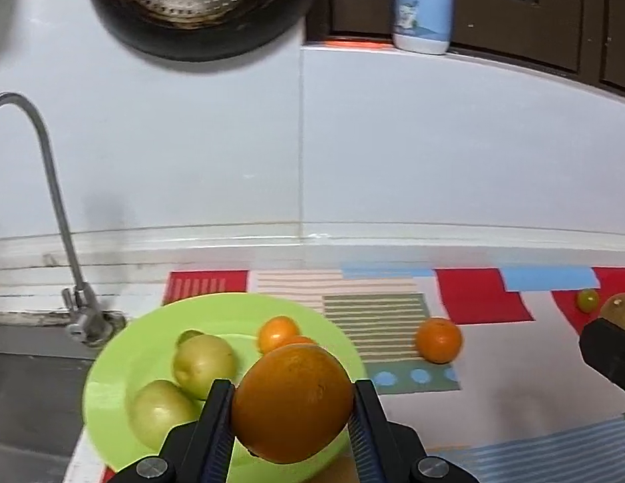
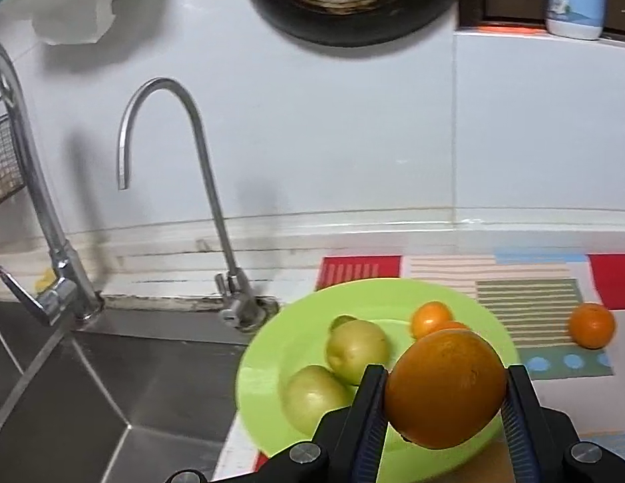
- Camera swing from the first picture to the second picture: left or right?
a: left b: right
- a
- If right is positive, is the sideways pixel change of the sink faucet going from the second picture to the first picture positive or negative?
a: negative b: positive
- a
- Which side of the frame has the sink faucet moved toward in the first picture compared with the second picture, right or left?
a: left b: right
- a
